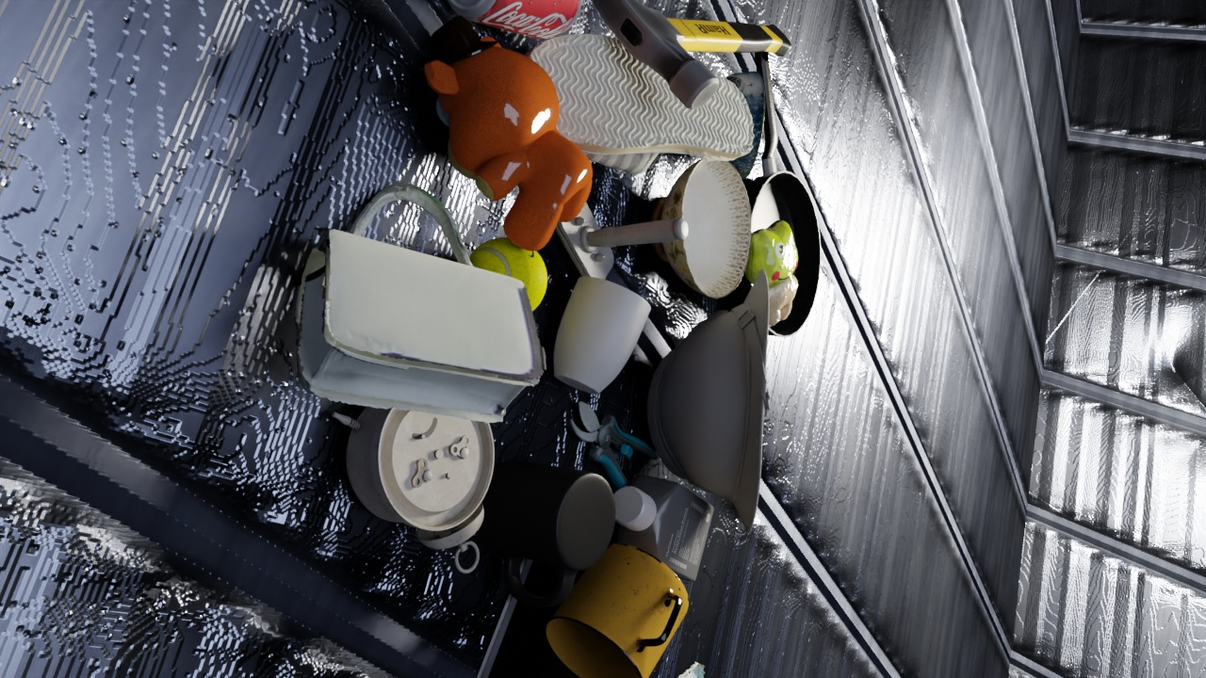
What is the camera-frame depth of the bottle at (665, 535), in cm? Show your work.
Opposite edges: (678, 482), (658, 560)
Physical size across the view ≈ 8.0 cm
Apparent size = √((678 − 658)² + (560 − 482)²) = 81 px
Focal length ≈ 860 px
Distance = focal length × physical size / apparent size = 860 × 8.0 / 81 = 84.9 cm
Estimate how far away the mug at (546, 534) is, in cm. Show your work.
Opposite edges: (546, 464), (546, 607)
Physical size across the view ≈ 11.7 cm
Apparent size = 607 − 464 = 143 px
Distance = focal length × physical size / apparent size = 860 × 11.7 / 143 = 70.4 cm
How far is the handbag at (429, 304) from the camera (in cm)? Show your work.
Opposite edges: (294, 353), (544, 355)
Physical size across the view ≈ 17.2 cm
Apparent size = √((544 − 294)² + (355 − 353)²) = 250 px
Distance = focal length × physical size / apparent size = 860 × 17.2 / 250 = 59.2 cm
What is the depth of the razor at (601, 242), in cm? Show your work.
Opposite edges: (578, 271), (685, 220)
Physical size across the view ≈ 10.5 cm
Apparent size = √((685 − 578)² + (271 − 220)²) = 119 px
Distance = focal length × physical size / apparent size = 860 × 10.5 / 119 = 75.9 cm
